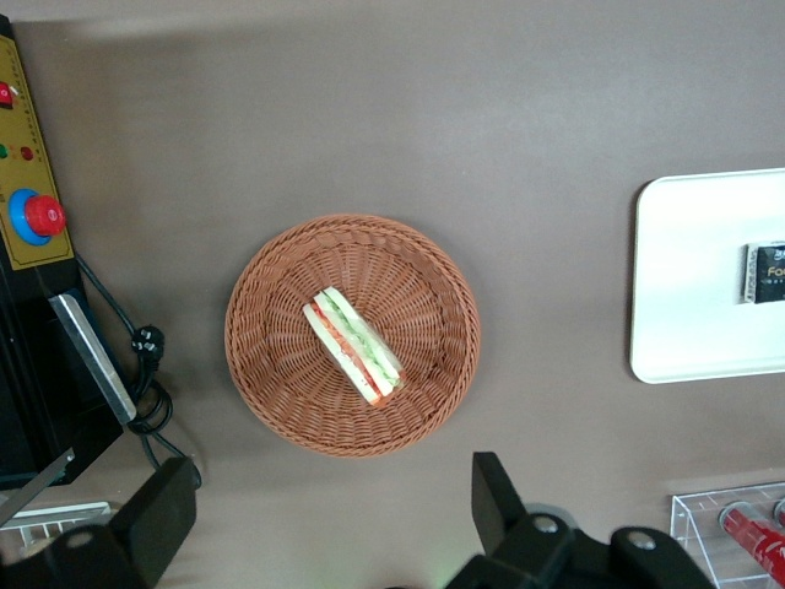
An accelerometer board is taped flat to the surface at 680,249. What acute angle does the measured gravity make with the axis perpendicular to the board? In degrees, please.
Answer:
~0°.
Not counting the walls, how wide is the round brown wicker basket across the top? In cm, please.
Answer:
~27.5 cm.
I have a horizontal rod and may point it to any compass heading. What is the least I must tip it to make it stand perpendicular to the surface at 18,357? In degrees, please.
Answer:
~14°.
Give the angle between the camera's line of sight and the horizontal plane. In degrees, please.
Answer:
~77°.
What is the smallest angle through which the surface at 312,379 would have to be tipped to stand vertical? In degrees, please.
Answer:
~87°.
